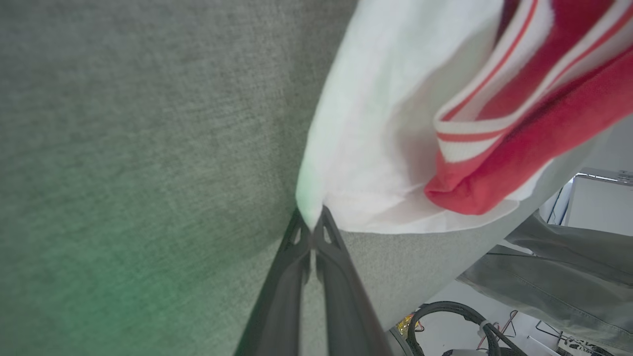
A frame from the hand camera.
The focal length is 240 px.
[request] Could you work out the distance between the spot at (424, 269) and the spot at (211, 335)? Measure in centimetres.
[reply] Straight line: 13 centimetres.
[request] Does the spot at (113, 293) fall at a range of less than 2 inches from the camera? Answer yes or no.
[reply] No
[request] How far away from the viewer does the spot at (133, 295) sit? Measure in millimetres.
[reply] I'd say 81 millimetres.
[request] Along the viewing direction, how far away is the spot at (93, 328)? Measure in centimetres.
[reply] The camera is 8 centimetres from the spot at (93, 328).
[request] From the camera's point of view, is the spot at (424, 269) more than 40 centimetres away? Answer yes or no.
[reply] No
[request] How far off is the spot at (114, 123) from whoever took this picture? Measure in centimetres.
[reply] I'd say 6 centimetres.
